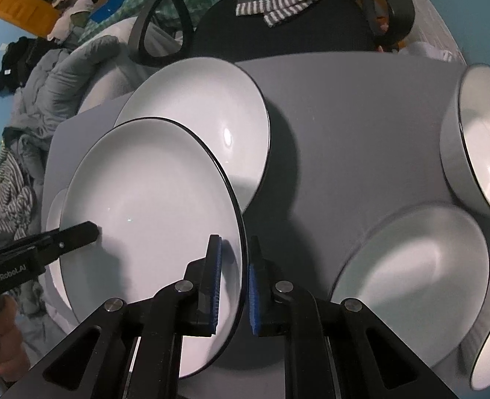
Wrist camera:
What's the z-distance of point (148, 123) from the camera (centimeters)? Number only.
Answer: 12
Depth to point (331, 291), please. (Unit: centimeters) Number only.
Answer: 16
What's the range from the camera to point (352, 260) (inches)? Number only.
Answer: 6
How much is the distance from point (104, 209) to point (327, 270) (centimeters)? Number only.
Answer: 18
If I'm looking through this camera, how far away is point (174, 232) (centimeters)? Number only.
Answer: 13
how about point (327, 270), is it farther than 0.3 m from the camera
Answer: no
